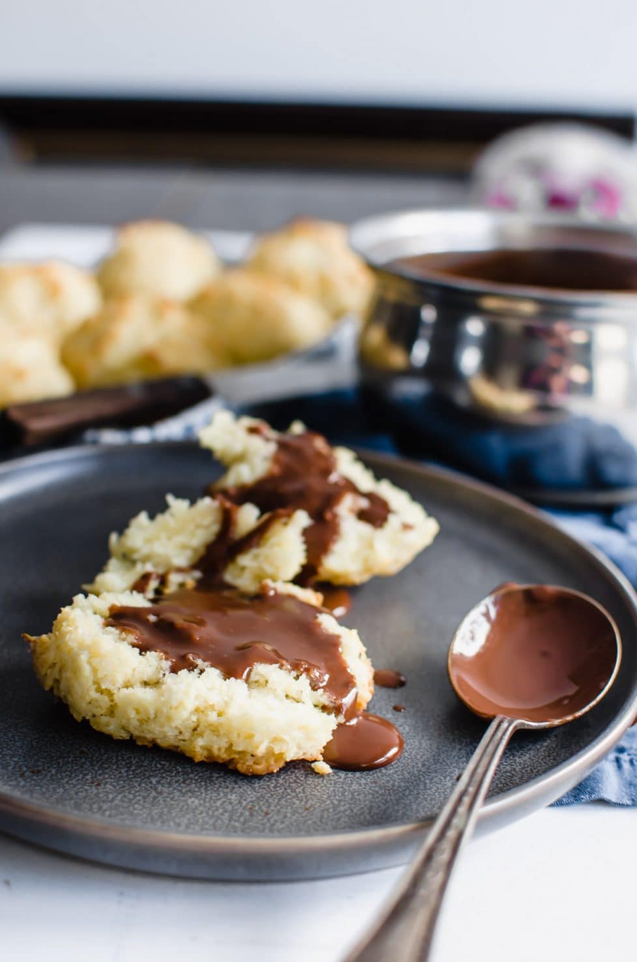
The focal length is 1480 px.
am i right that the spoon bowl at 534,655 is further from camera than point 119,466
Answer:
no
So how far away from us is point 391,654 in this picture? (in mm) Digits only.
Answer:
357
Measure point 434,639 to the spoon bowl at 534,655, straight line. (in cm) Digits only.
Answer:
2.6
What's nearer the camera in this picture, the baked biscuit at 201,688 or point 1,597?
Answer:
baked biscuit at 201,688
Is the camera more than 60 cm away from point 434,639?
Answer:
no
